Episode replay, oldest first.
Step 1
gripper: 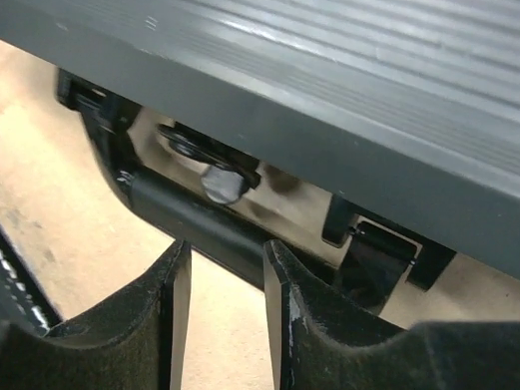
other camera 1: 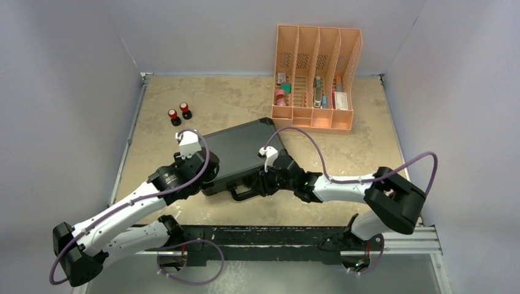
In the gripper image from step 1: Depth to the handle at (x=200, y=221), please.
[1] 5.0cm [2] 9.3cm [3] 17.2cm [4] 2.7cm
3
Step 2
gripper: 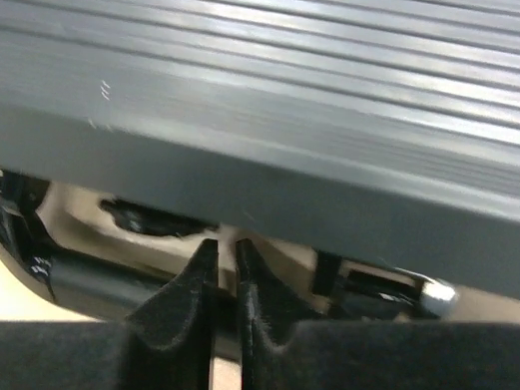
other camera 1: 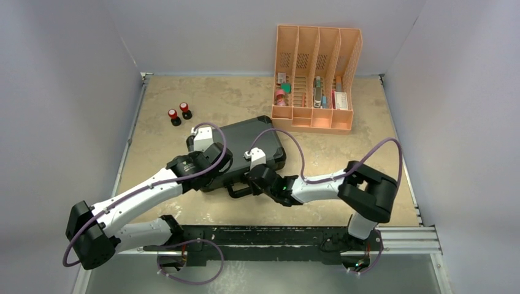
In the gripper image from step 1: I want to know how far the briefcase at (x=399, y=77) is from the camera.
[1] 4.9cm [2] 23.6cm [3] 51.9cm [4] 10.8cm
4
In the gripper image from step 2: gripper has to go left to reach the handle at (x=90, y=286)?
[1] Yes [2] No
1
